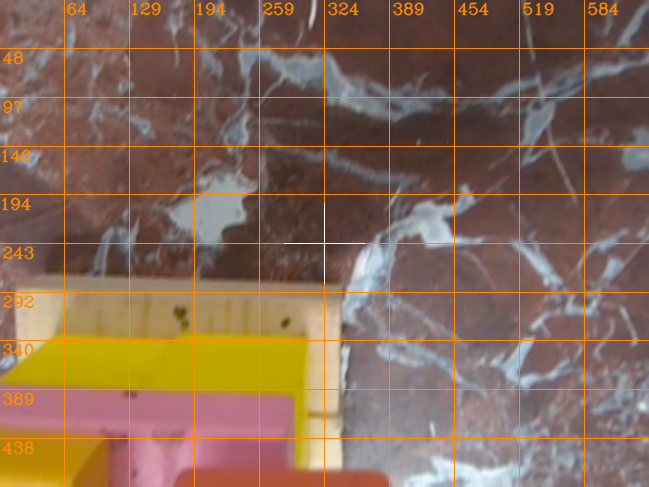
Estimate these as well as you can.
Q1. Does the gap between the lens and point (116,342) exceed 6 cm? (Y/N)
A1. Y

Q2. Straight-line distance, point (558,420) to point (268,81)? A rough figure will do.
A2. The distance separating point (558,420) and point (268,81) is roughly 10 cm.

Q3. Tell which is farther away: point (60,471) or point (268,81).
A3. Of the pair point (60,471) and point (268,81), the one farther out is point (268,81).

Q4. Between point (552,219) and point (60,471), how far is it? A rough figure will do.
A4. The distance from point (60,471) to point (552,219) is 11 cm.

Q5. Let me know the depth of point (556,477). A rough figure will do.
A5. From the lens, point (556,477) is about 17 cm away.

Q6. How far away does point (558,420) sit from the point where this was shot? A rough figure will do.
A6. Point (558,420) is at a depth of 17 cm.

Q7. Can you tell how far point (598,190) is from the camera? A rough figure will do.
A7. From the lens, point (598,190) is about 16 cm away.

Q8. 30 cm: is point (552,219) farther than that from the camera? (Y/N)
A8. N

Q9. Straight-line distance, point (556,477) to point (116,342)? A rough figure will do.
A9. The straight-line distance between point (556,477) and point (116,342) is 11 cm.

